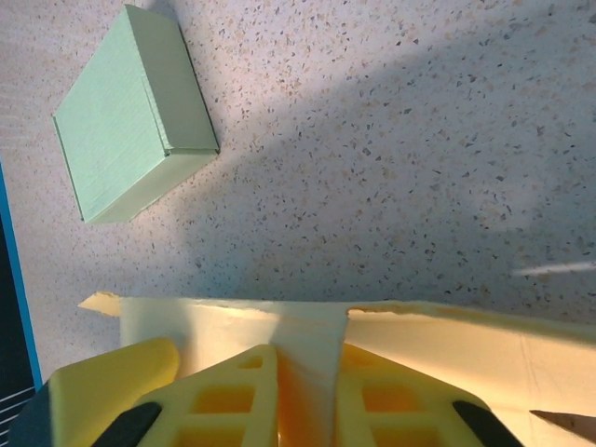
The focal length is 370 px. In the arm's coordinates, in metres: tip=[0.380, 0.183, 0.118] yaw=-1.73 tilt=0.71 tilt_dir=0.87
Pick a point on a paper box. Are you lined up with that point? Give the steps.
Paper box: pixel (466, 335)
Where the gripper would land if lowered vertically: (433, 274)
Gap right in the image ≈ 0.021 m
Gap up in the image ≈ -0.018 m
Image right, in the arm's axes = (cos(yaw), sin(yaw)) = (cos(-1.73), sin(-1.73)) = (-0.159, -0.987)
Image up, in the arm's axes = (-sin(yaw), cos(yaw)) = (0.987, -0.159)
Move = gap right × image right + gap up × image up = 0.021 × (-0.159, -0.987) + (-0.018) × (0.987, -0.159) = (-0.021, -0.018) m
Goal = tip + move = (0.380, 0.183) + (-0.021, -0.018) = (0.359, 0.165) m
Distance to move = √((-0.021)² + (-0.018)²) = 0.028 m
Lined up (within 0.02 m)? 0.028 ≥ 0.02, so no
